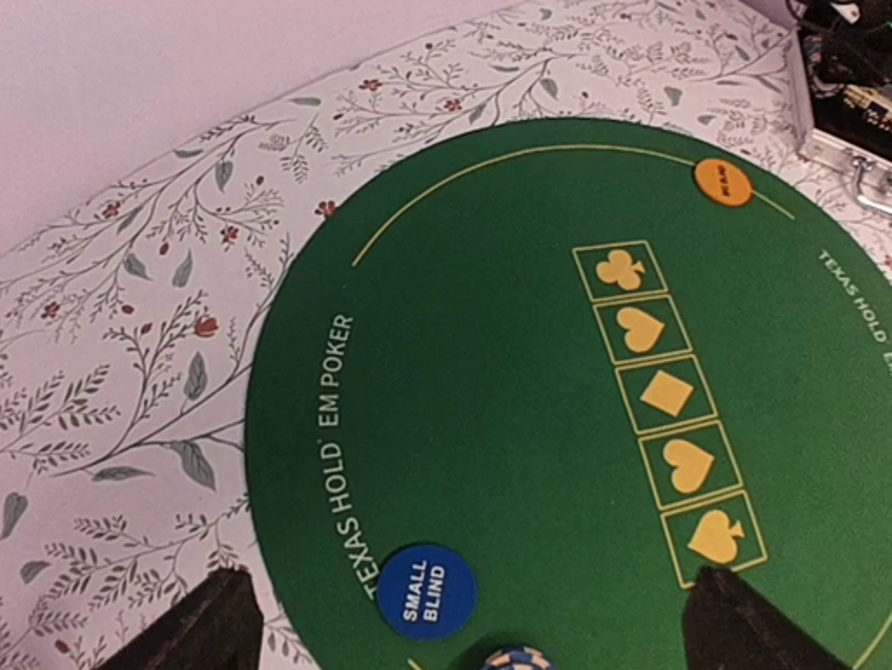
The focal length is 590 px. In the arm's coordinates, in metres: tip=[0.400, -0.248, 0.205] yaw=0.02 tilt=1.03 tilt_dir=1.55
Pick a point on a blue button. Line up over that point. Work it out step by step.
Blue button: pixel (427, 591)
Spot straight below the gripper: (445, 636)
Error right in the picture ≈ -0.009 m
Error up in the picture ≈ 0.022 m
Picture right, in the arm's axes = (cos(yaw), sin(yaw)) = (cos(0.02), sin(0.02)) = (1.000, 0.020)
Picture up, in the arm's axes = (-sin(yaw), cos(yaw)) = (-0.020, 1.000)
Move = error right * picture right + error up * picture up = -0.009 * (1.000, 0.020) + 0.022 * (-0.020, 1.000) = (-0.009, 0.022) m
New position = tip + move = (0.400, -0.248) + (-0.009, 0.022) = (0.391, -0.226) m
Length of the move = sqrt((-0.009)^2 + 0.022^2) = 0.024 m
Lined up before the move (within 0.02 m)? 0.024 >= 0.02, so no
